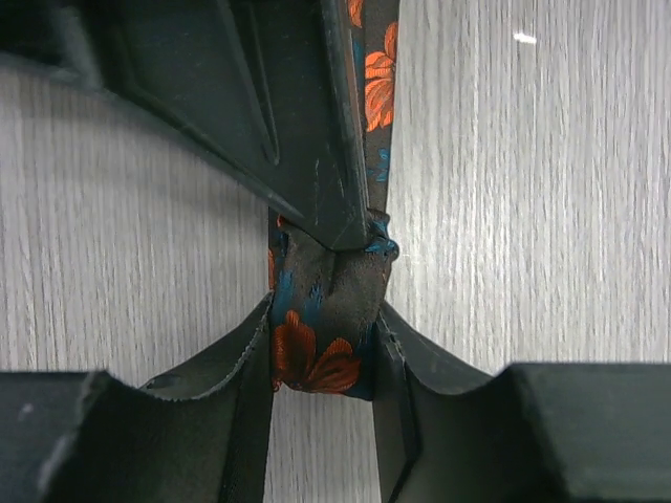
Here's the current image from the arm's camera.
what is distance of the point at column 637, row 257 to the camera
158mm
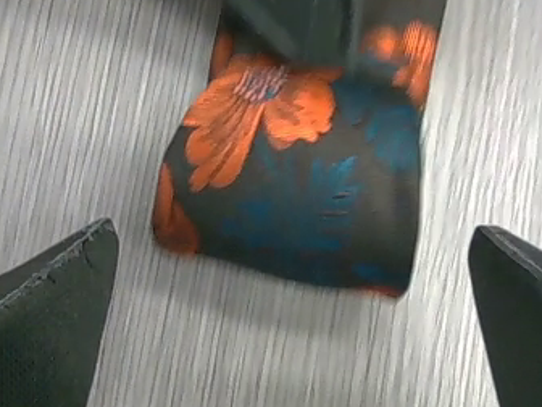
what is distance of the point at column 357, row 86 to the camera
165mm
